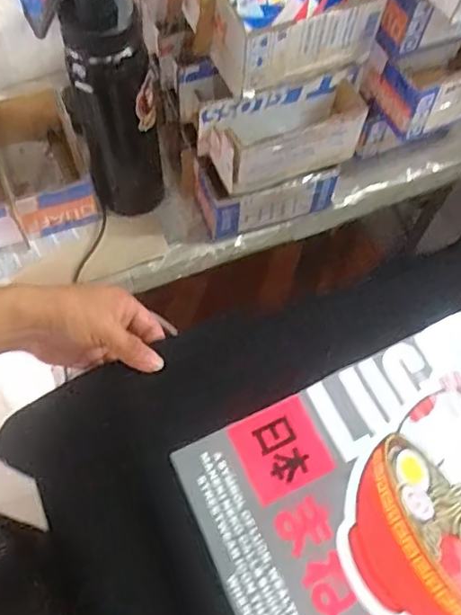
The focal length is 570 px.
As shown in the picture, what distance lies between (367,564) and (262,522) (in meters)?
0.081

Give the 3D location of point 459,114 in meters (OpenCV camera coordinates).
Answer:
(0.279, -0.235, 0.685)

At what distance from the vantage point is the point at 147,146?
2.235 feet

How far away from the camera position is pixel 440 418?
0.462 meters

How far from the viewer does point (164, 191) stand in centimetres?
70.6

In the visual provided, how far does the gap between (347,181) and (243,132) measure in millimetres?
179

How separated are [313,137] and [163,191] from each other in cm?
21.1

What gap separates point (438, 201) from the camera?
1042mm

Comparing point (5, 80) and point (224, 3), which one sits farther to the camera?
point (5, 80)

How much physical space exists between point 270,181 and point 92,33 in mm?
234

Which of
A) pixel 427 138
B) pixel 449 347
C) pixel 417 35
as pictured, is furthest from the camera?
pixel 427 138

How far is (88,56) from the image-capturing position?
502 mm

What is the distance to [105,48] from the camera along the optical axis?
0.498 meters

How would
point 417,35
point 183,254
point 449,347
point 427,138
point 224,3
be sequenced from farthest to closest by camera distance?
1. point 427,138
2. point 183,254
3. point 417,35
4. point 224,3
5. point 449,347

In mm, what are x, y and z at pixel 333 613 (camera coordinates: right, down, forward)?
(72, 214, 394)

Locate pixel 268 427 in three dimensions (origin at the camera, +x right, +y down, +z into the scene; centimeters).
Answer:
(3.0, 9.6, 45.2)

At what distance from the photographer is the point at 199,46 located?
0.585 m

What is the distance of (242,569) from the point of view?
1.329 ft

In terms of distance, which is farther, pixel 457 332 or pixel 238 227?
pixel 238 227

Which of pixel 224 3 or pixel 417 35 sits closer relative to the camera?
pixel 224 3

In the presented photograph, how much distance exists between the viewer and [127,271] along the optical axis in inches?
26.46

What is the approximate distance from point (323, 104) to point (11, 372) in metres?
0.664

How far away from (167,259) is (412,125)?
324mm
